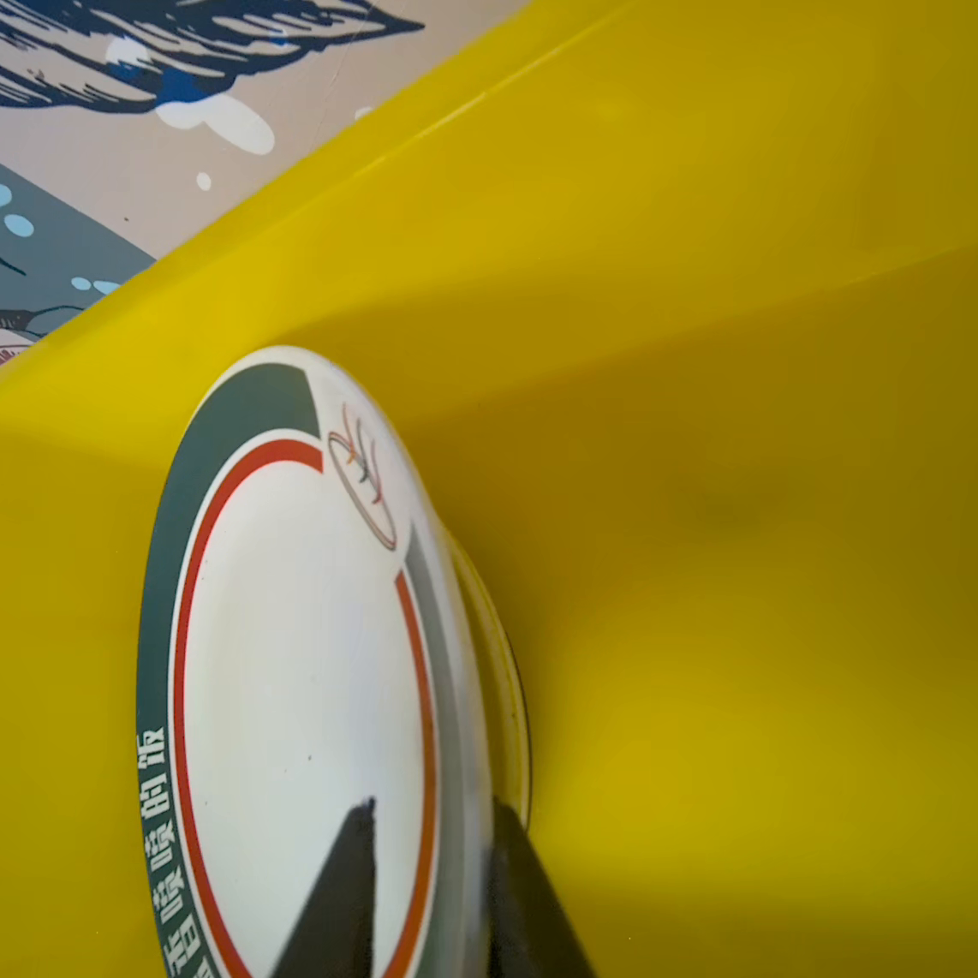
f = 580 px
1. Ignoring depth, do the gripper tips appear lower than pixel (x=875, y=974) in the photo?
No.
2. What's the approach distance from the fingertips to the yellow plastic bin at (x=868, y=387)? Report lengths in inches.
3 in in the pointing direction.
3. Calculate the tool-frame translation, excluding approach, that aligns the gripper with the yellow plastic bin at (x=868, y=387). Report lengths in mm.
Move the gripper 104 mm right and 50 mm up.
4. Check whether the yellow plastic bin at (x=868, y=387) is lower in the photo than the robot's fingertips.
No.
